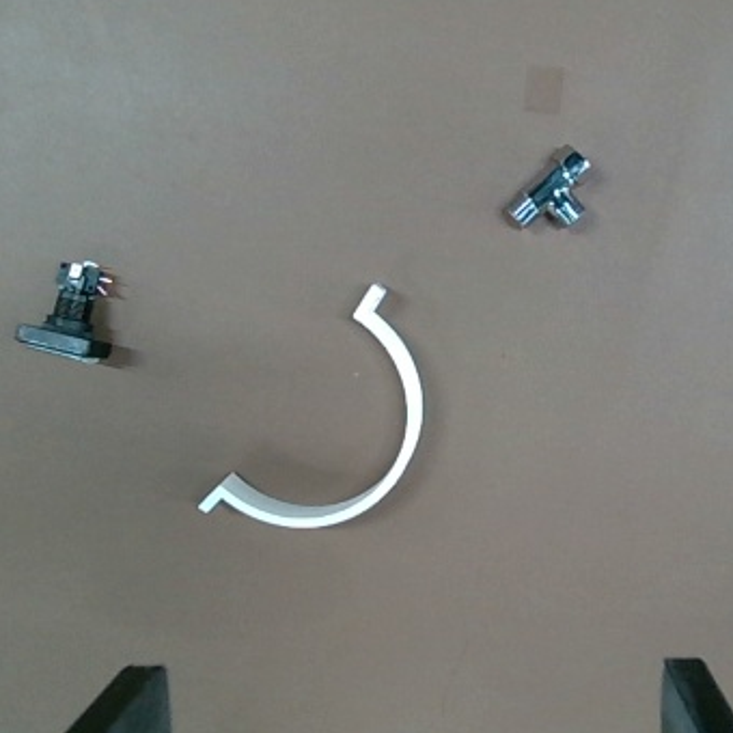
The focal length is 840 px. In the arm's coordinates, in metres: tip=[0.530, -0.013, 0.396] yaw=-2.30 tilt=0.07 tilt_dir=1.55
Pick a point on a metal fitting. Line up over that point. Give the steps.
Metal fitting: pixel (552, 195)
Going straight down, the gripper lands at: (488, 378)
Error right in the image ≈ 0.043 m
Error up in the image ≈ 0.118 m
Image right, in the arm's axes = (cos(yaw), sin(yaw)) = (cos(-2.30), sin(-2.30)) = (-0.666, -0.746)
Image up, in the arm's axes = (-sin(yaw), cos(yaw)) = (0.746, -0.666)
Move = error right × image right + error up × image up = 0.043 × (-0.666, -0.746) + 0.118 × (0.746, -0.666) = (0.059, -0.111) m
Target = tip + move = (0.530, -0.013) + (0.059, -0.111) = (0.589, -0.124) m
Length of the move = √(0.059² + (-0.111)²) = 0.126 m
Already lined up (within 0.02 m)? 0.126 ≥ 0.02, so no
